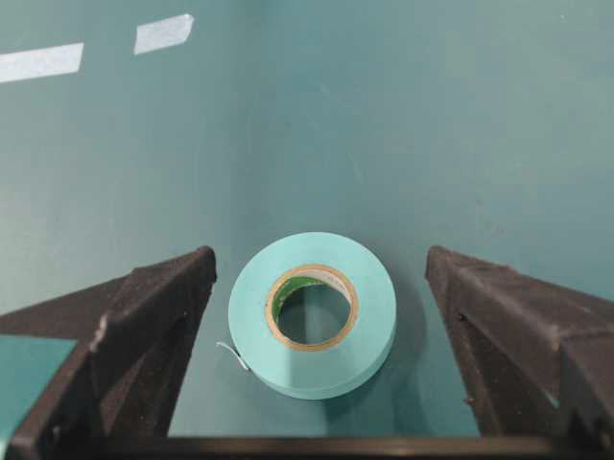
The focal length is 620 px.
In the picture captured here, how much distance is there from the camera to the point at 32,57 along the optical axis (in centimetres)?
28.8

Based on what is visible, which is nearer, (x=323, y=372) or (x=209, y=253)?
(x=209, y=253)

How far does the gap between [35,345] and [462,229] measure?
0.160 metres

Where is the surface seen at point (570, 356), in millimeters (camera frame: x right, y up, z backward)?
(36, -16, -85)

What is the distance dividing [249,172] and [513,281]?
0.461ft

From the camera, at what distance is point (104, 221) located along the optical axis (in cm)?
23.8

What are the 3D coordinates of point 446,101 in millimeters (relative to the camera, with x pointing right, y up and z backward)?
(56, 54, -244)

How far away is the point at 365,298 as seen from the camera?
195mm

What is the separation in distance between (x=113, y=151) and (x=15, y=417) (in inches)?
7.47

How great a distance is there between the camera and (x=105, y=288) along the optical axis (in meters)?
0.114

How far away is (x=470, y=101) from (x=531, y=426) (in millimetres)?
156

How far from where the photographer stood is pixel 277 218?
8.99 inches

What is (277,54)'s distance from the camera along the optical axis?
0.269 metres

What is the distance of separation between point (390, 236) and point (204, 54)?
123mm

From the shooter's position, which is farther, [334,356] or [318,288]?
[318,288]

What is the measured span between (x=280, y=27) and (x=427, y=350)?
159mm

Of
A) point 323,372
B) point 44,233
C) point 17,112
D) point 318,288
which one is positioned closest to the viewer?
point 323,372

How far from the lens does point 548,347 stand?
0.091 meters

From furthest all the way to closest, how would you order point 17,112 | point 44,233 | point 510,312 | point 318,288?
1. point 17,112
2. point 44,233
3. point 318,288
4. point 510,312

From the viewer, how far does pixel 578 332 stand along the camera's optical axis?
9.1 centimetres

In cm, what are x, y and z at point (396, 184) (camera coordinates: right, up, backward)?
(3.4, 2.0, -22.9)

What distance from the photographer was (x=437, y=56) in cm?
25.6

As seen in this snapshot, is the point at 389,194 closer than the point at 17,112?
Yes
